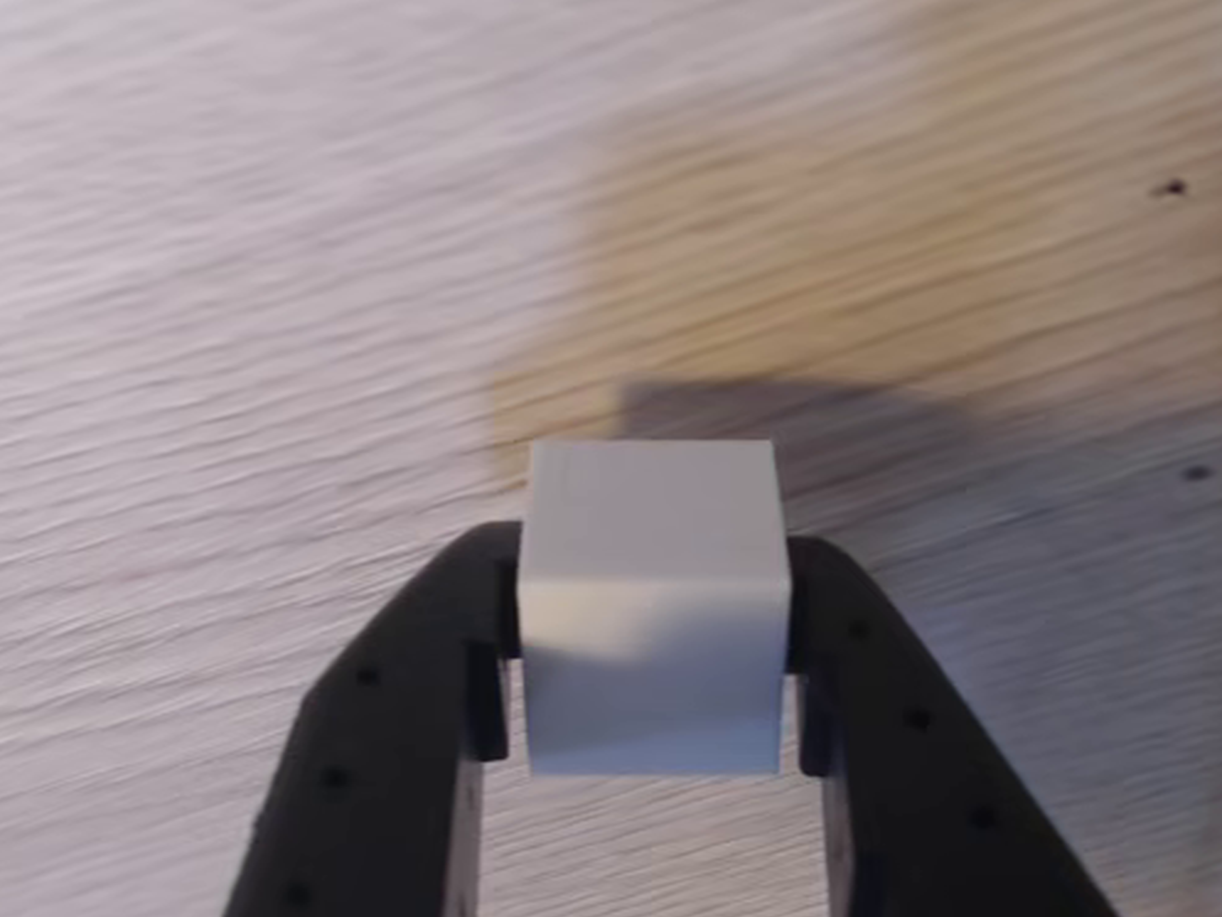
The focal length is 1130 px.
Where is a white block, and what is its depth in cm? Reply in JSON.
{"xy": [655, 549], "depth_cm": 10.8}
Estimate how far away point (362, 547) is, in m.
0.143
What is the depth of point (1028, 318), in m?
0.134
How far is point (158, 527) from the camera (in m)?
0.140
